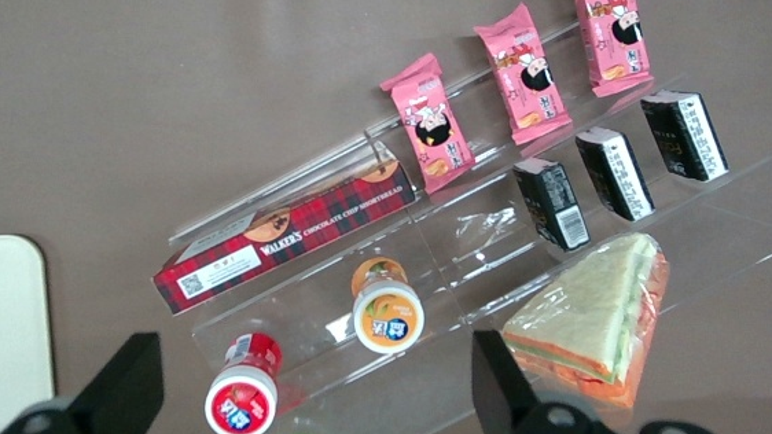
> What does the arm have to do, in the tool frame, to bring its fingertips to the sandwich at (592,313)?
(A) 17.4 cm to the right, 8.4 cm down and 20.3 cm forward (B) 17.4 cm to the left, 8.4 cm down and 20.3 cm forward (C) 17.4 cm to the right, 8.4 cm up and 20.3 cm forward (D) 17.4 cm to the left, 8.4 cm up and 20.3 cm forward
A
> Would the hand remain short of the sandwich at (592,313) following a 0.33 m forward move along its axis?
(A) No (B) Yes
A
